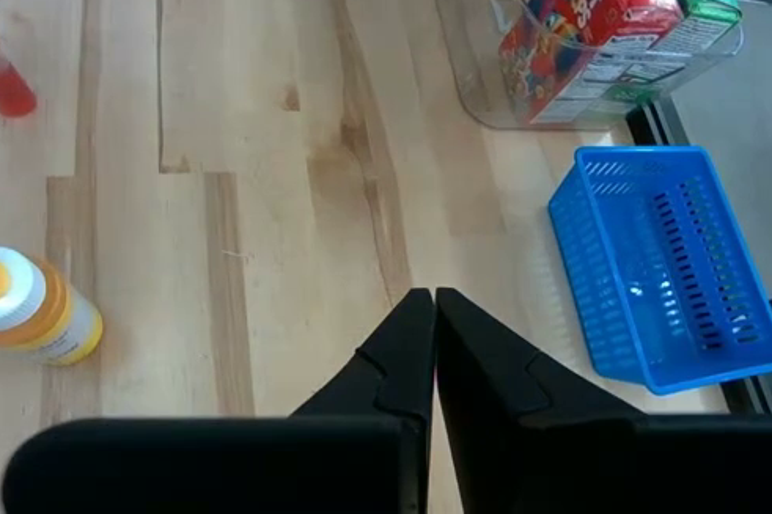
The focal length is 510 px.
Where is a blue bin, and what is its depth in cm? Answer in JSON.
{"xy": [683, 334], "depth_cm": 36.2}
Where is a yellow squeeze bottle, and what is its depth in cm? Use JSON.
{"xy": [5, 293], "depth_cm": 17.3}
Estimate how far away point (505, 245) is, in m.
0.351
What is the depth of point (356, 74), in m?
0.367
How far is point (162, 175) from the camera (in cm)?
30.0
